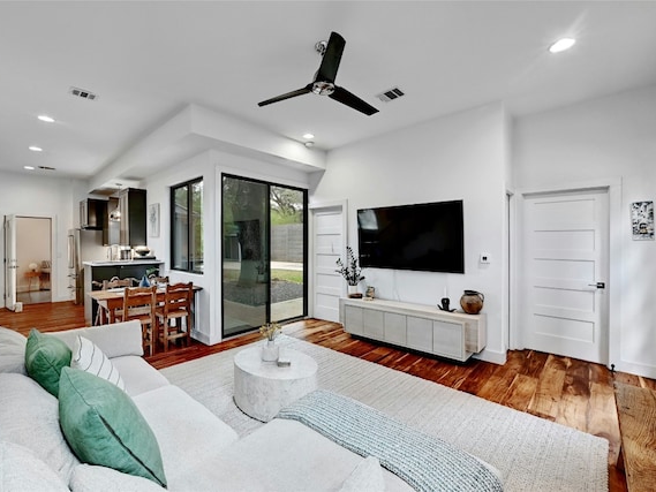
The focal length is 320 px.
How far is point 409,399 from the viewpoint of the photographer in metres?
2.84

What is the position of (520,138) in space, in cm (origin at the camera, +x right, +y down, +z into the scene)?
(234, -131, 407)

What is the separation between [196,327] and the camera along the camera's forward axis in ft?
14.8

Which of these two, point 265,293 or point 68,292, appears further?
point 68,292

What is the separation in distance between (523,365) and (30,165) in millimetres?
8730

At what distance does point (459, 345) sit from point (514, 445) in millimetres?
1346

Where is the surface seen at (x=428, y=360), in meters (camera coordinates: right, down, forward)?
(1.15, 1.31, 3.78)

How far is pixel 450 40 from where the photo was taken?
8.51 ft

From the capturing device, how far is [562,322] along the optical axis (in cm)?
390

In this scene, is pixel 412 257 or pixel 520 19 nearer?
pixel 520 19

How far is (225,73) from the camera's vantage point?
295cm

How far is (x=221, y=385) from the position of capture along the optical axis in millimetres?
2990

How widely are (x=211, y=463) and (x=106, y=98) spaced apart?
378cm

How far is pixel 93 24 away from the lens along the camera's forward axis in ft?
7.45

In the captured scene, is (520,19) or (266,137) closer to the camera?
(520,19)

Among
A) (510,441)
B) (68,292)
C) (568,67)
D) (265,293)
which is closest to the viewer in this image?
(510,441)

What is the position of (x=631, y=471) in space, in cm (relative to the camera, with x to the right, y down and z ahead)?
(126, 94, 141)

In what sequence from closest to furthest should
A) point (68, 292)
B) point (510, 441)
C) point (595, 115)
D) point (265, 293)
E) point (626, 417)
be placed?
point (626, 417)
point (510, 441)
point (595, 115)
point (265, 293)
point (68, 292)

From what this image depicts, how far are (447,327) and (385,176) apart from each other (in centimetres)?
221

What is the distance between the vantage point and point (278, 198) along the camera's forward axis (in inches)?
206

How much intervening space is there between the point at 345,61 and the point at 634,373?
13.6 ft

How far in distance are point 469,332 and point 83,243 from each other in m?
8.30

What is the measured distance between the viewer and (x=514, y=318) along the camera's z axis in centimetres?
409
